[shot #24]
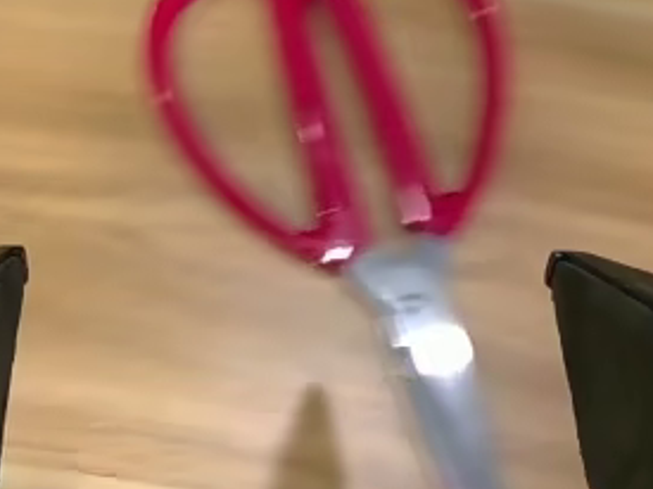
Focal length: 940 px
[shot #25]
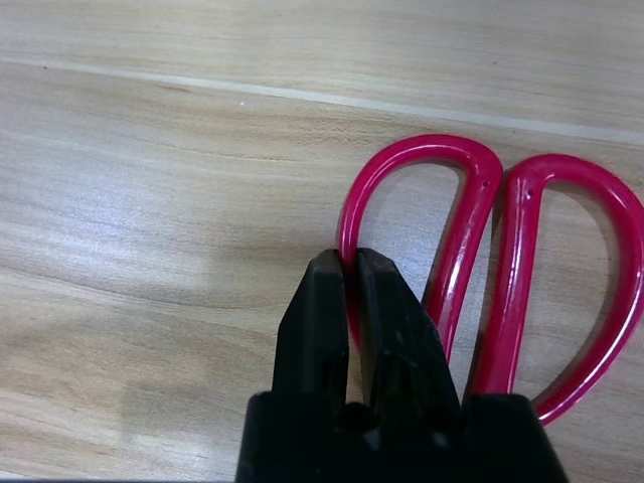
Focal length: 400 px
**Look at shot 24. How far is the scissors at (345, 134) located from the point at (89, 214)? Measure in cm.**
About 6.5 cm

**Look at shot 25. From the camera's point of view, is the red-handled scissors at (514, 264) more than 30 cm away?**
No

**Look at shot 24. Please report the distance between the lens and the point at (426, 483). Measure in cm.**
About 21.1 cm

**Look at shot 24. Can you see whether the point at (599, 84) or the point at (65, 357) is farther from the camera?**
The point at (599, 84)

